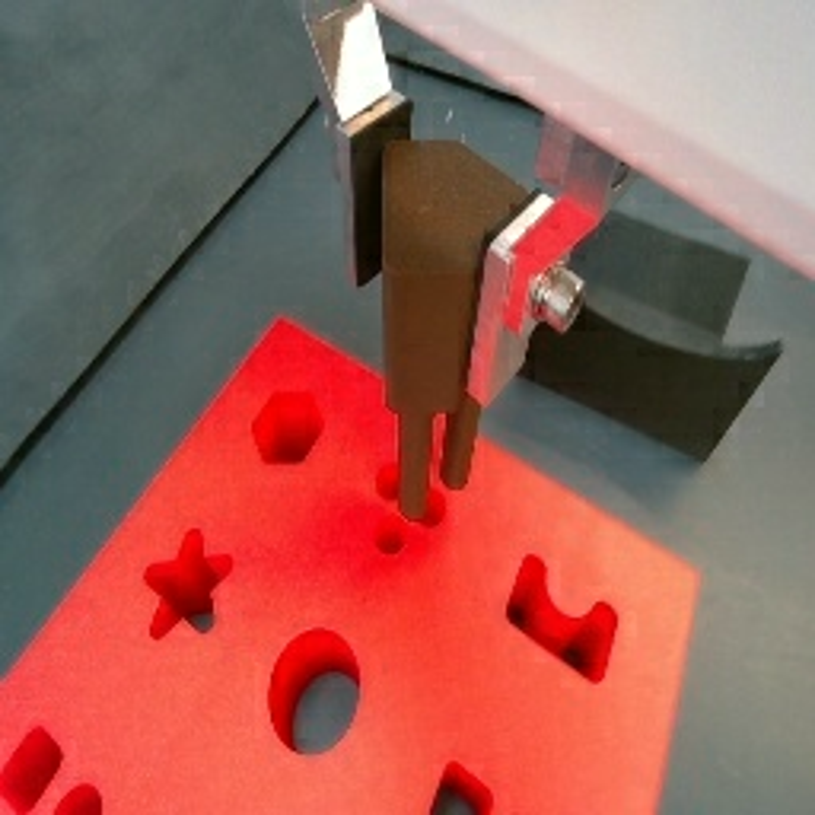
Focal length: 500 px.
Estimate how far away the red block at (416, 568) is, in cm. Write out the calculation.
True size ~ 25.8 cm
Opposite edges: (90, 568), (689, 568)
Apparent size = 689 - 90 = 599 px
Distance from the camera = focal length * true size / apparent size = 500 * 25.8 / 599 = 21.5 cm
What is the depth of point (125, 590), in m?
0.209
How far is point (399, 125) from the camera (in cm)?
13.4
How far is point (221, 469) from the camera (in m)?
0.235
